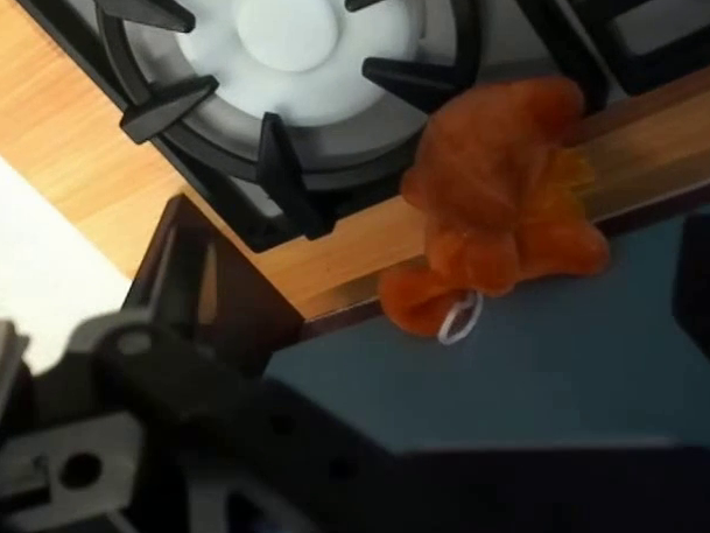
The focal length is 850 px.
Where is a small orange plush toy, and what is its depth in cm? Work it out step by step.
Location: (493, 176)
Opposite edges: (463, 95), (497, 295)
Apparent size = √((497 - 463)² + (295 - 95)²) = 203 px
Actual size ≈ 5.3 cm
Depth = focal length · actual size / apparent size = 850 · 5.3 / 203 = 22.2 cm
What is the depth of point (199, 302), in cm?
12.9
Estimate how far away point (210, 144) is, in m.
0.28
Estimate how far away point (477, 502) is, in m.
0.08
